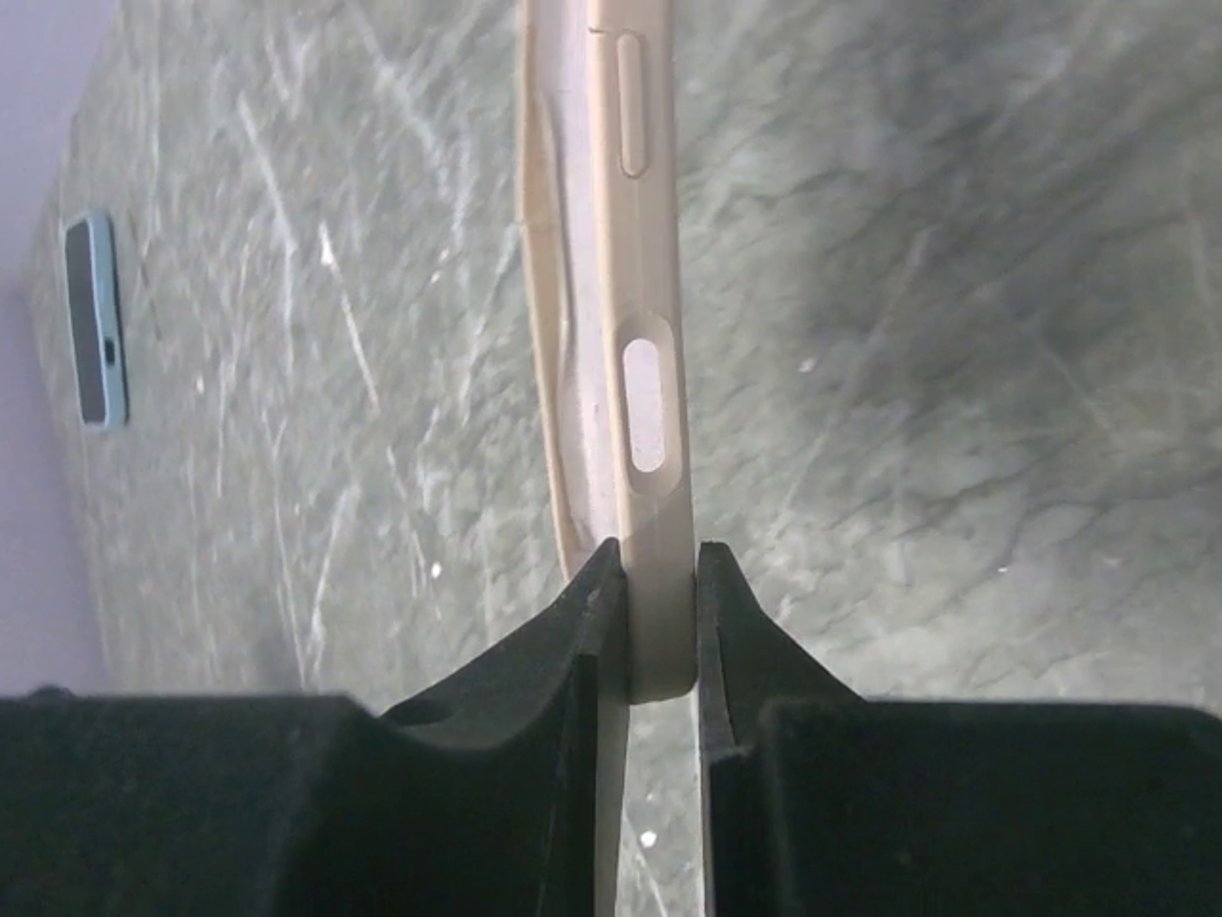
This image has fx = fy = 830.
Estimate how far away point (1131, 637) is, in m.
0.18
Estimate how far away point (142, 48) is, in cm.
51.6
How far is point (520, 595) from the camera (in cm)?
31.6
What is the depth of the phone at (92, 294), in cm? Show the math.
Actual span ~ 15.1 cm
Edge pixels: (85, 215), (104, 428)
Apparent span = sqrt((104 - 85)**2 + (428 - 215)**2) = 214 px
Distance from the camera = focal length * actual span / apparent span = 830 * 15.1 / 214 = 58.6 cm
